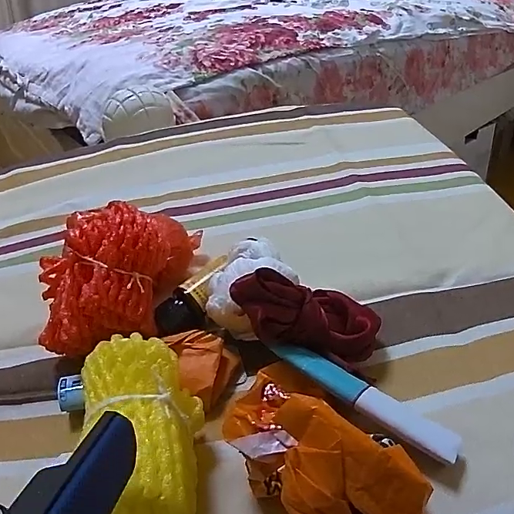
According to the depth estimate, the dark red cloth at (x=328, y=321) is 211 mm from the camera.
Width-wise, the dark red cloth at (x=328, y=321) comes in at 24 mm.
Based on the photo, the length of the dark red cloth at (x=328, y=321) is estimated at 66 mm.
